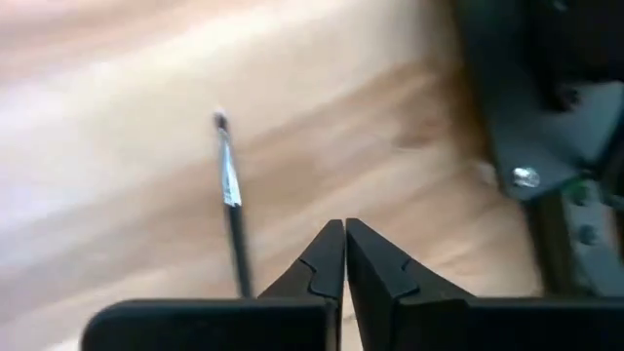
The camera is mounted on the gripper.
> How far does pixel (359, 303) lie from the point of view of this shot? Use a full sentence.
The range from the camera to pixel (359, 303) is 85 millimetres.
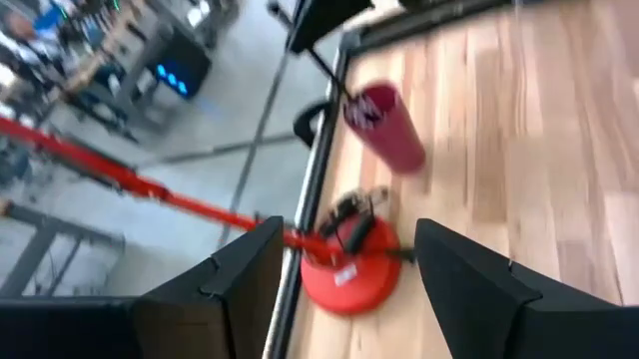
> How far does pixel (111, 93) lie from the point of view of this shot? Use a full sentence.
The range from the camera to pixel (111, 93) is 2907 millimetres.
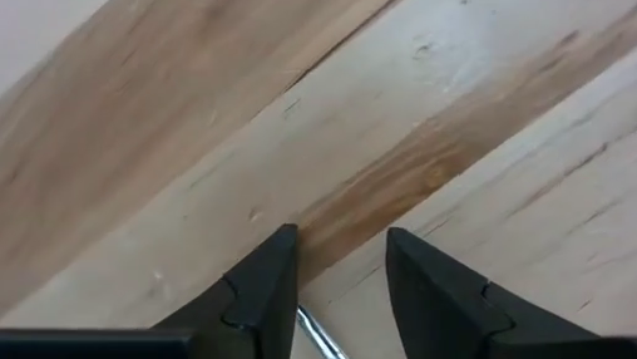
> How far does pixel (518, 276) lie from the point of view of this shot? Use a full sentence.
The range from the camera to pixel (518, 276) is 103 millimetres.
